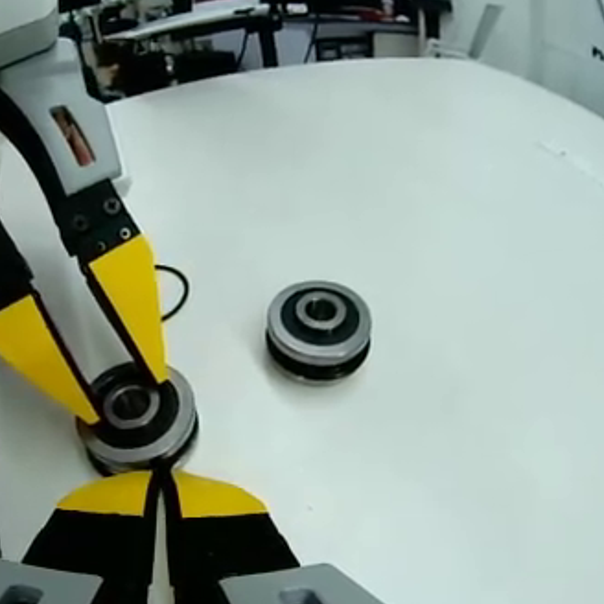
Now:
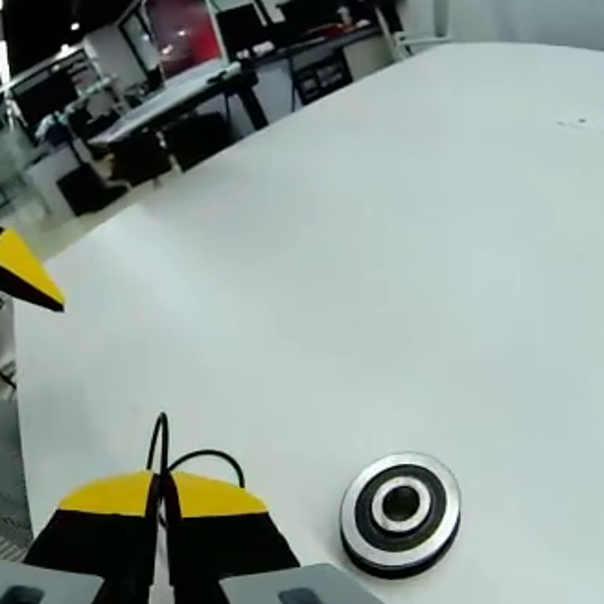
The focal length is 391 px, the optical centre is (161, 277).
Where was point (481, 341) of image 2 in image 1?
[409, 246]
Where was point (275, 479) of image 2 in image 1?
[215, 293]
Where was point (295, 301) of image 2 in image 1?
[261, 183]
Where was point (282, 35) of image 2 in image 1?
[319, 3]
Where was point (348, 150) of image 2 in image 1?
[342, 101]
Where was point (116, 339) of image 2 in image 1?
hidden
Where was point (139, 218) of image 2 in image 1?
[135, 105]
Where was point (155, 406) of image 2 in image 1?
hidden
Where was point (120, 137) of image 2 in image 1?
[139, 35]
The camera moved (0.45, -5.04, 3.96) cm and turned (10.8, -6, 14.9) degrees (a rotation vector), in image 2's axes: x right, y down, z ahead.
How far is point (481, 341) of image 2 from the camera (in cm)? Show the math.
In image 1: (409, 246)
Lens distortion: too large to triangulate
Depth by eye ≈ 13.2 cm
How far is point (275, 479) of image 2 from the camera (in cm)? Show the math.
In image 1: (215, 293)
Lens distortion: too large to triangulate
Depth by eye ≈ 14.0 cm
